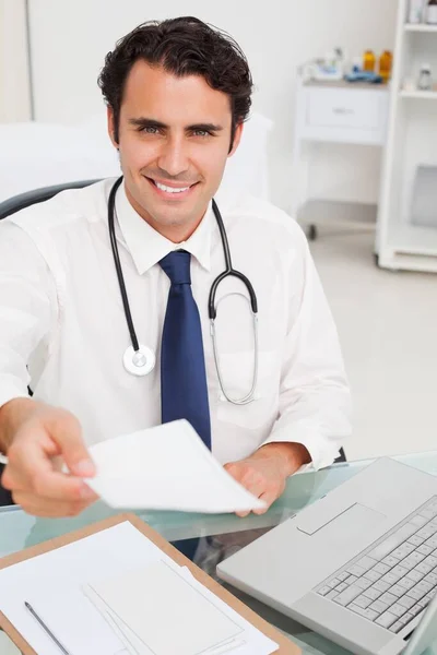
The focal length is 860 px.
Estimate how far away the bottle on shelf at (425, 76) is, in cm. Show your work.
Endpoints: (425, 64), (423, 90)
True size ≈ 11.8 cm
Size in the image = √((425 − 423)² + (90 − 64)²) = 26 px
Depth = focal length × true size ÷ size in the image = 860 × 11.8 ÷ 26 = 390.3 cm
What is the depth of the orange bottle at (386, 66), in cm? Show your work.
Endpoints: (386, 49), (384, 83)
True size ≈ 15.7 cm
Size in the image = √((386 − 384)² + (83 − 49)²) = 34 px
Depth = focal length × true size ÷ size in the image = 860 × 15.7 ÷ 34 = 397.1 cm
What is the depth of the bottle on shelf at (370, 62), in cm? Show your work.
Endpoints: (369, 49), (369, 71)
True size ≈ 10.5 cm
Size in the image = 71 − 49 = 22 px
Depth = focal length × true size ÷ size in the image = 860 × 10.5 ÷ 22 = 410.5 cm
